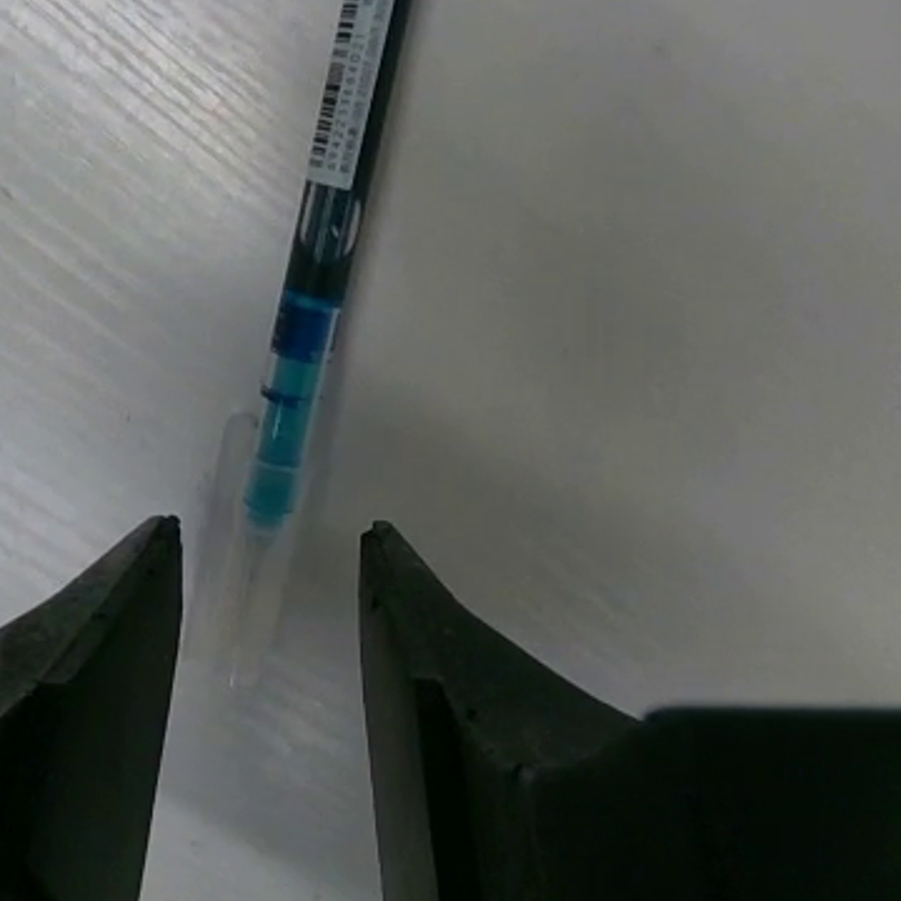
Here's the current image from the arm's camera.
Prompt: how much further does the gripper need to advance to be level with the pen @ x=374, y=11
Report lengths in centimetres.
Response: About 5.0 centimetres.

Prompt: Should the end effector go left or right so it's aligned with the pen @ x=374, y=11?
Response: Right.

